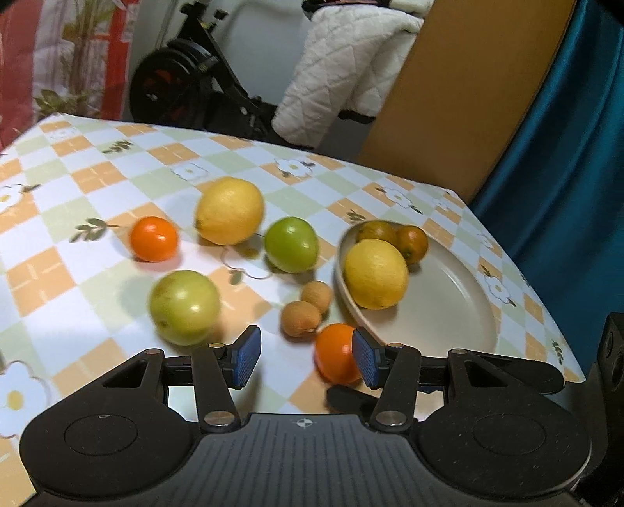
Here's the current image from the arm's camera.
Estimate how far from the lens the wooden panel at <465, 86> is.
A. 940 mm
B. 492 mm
B

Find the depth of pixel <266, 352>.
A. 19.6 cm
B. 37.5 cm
A

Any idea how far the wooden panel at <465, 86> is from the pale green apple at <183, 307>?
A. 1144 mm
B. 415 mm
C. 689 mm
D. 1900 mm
C

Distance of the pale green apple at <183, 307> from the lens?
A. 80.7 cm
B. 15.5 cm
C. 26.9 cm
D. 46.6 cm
B

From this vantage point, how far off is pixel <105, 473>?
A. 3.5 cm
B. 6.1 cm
A

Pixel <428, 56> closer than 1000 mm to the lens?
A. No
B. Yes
B

